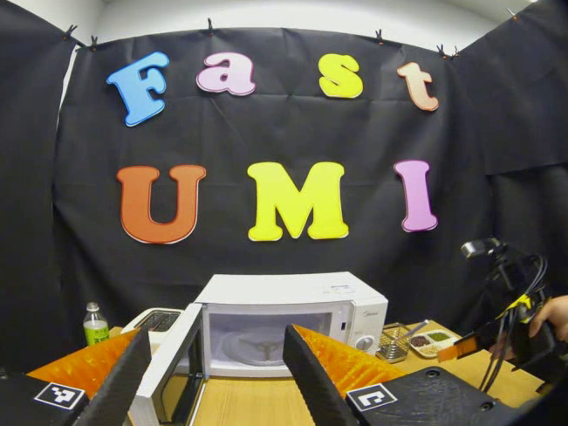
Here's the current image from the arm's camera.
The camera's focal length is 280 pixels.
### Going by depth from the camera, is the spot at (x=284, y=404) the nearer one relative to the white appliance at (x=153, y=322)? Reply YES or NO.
YES

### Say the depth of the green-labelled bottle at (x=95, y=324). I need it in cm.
47.2cm

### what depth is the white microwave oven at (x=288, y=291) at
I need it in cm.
60.8cm

